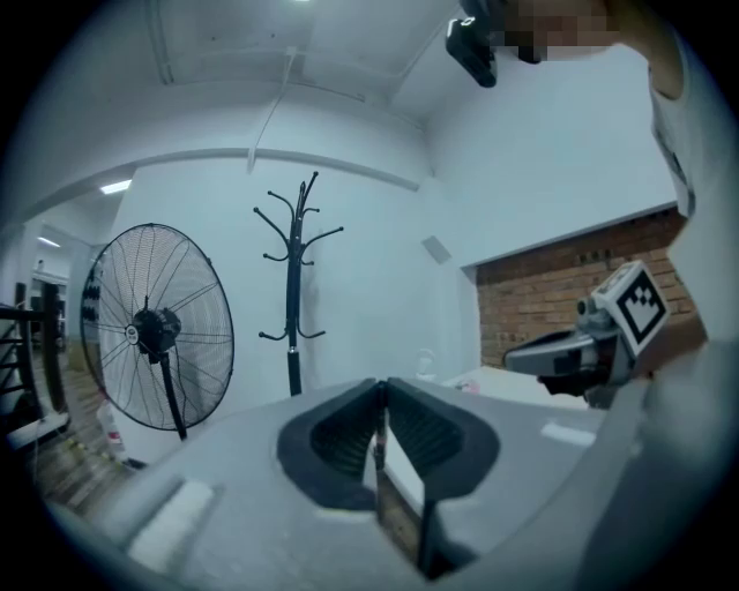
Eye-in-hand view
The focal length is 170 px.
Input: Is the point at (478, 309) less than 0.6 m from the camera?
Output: no
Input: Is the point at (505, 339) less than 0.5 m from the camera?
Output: no
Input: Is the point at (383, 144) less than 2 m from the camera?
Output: yes
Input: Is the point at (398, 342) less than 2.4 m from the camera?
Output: yes
